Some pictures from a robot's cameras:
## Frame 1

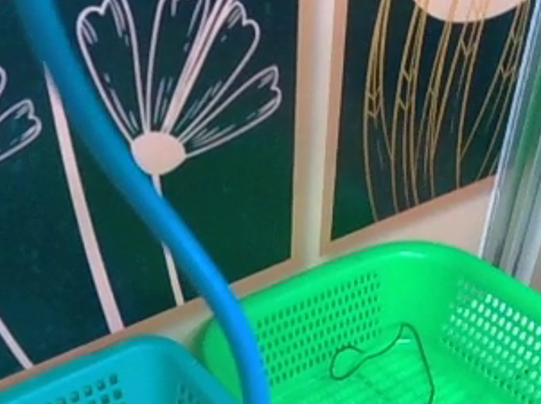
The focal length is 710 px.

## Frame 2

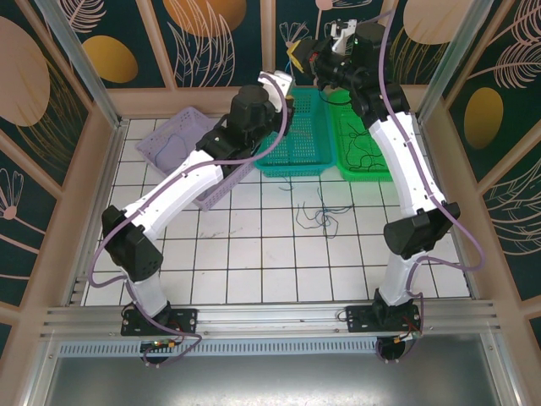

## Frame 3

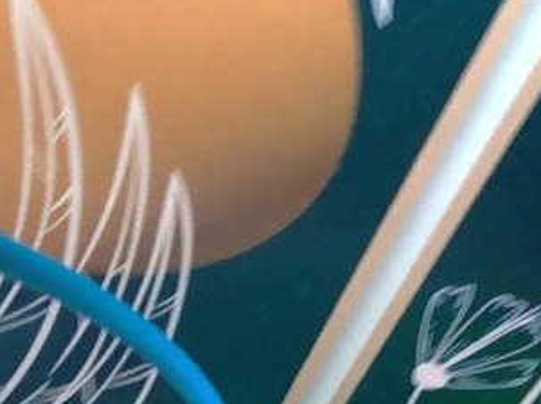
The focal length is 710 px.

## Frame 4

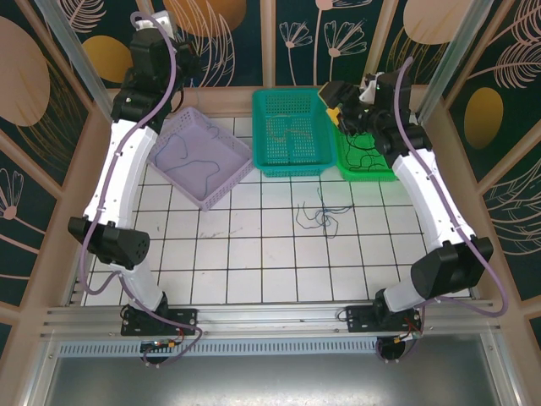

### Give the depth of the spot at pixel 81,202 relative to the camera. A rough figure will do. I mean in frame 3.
367 millimeters

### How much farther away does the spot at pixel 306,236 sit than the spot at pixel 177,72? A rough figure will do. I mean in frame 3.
61 millimeters

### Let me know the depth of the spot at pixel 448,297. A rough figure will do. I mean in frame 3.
444 millimeters

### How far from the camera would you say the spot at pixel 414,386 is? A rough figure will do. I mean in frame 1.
623 millimeters

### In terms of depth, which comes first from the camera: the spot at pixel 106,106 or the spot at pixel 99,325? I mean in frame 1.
The spot at pixel 106,106

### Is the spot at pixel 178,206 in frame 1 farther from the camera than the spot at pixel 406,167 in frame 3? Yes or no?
Yes

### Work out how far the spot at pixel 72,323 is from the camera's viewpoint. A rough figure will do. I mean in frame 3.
407 millimeters

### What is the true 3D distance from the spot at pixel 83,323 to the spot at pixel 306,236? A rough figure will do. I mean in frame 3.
140 millimeters

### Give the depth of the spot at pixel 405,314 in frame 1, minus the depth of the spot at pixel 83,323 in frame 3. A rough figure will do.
256 millimeters

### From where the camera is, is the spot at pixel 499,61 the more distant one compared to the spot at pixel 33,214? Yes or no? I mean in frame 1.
Yes

